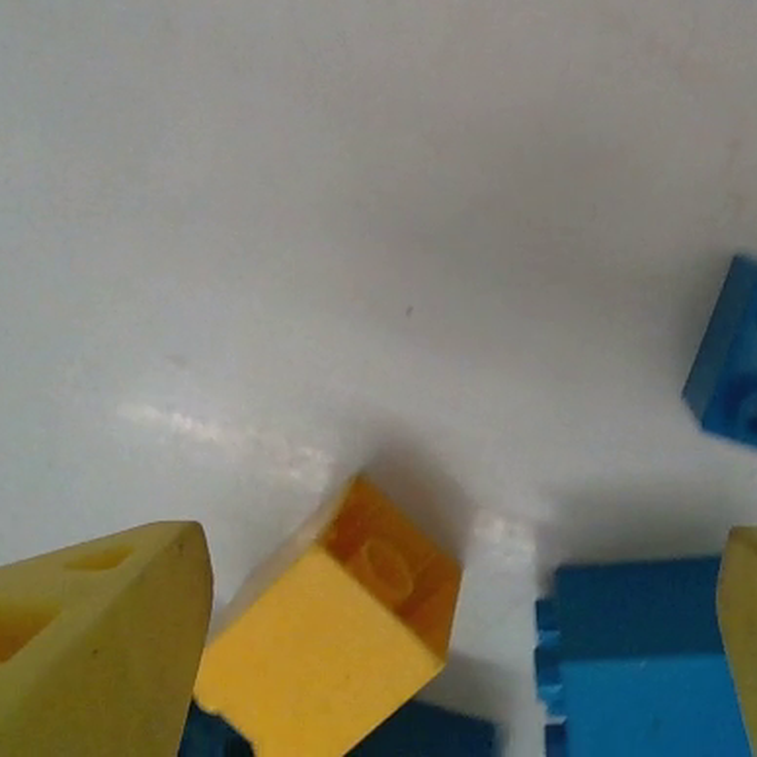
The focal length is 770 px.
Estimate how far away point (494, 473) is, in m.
0.160
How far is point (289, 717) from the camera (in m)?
0.138
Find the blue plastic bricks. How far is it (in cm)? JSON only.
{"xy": [638, 629], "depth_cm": 13.8}
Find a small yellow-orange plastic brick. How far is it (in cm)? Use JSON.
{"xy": [326, 629], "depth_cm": 13.4}
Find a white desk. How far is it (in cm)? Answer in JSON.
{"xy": [422, 55], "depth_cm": 14.8}
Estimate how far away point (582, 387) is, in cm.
15.5
